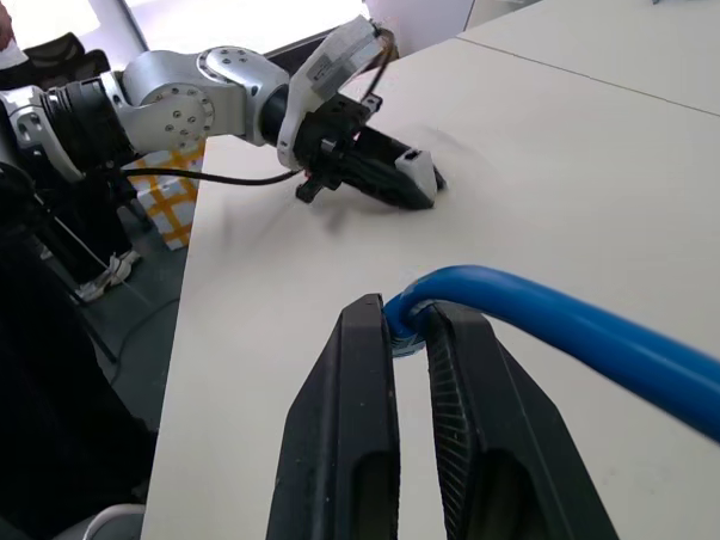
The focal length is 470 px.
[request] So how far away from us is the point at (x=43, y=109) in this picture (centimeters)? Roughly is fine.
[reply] Estimated at 30 centimeters.
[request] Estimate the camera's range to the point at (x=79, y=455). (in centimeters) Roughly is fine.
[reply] 85 centimeters from the camera.
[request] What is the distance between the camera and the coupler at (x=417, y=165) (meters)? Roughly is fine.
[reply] 0.33 meters or so.
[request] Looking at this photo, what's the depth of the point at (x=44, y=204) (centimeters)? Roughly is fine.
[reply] About 32 centimeters.
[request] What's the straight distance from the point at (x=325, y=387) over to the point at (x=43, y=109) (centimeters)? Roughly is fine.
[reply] They're about 34 centimeters apart.
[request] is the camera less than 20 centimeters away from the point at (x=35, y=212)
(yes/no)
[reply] No
